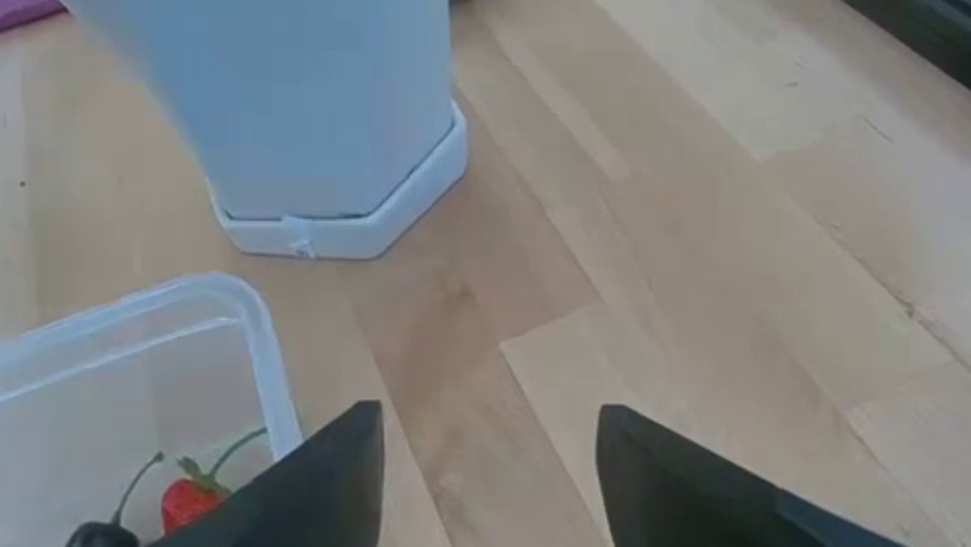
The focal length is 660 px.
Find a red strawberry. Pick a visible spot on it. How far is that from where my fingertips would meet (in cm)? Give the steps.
Where the fingertips would meet: at (494, 455), depth: about 10.9 cm
Red strawberry: at (195, 494), depth: about 22.8 cm
Ahead = object depth - fingertip depth = 22.8 - 10.9 = 11.9 cm
Right of the fingertips: about -9.2 cm
Down from the fingertips: about 3.4 cm
Distance = sqrt(ahead^2 + right^2 + down^2) = sqrt(11.9^2 + (-9.2)^2 + 3.4^2) = 15.4 cm
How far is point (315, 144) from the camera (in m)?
0.237
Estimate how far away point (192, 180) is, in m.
0.334
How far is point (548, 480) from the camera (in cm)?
22.6
